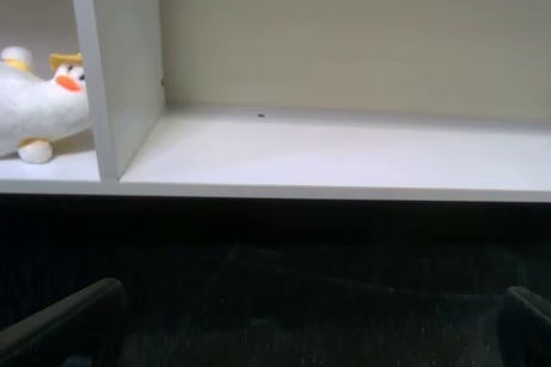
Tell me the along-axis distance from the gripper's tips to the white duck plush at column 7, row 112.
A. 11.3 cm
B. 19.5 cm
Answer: B. 19.5 cm
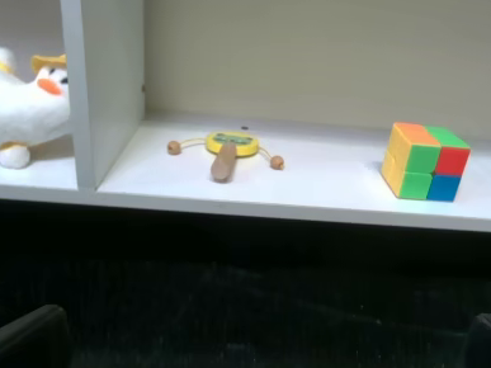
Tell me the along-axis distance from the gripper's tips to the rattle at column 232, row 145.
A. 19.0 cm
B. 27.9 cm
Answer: B. 27.9 cm
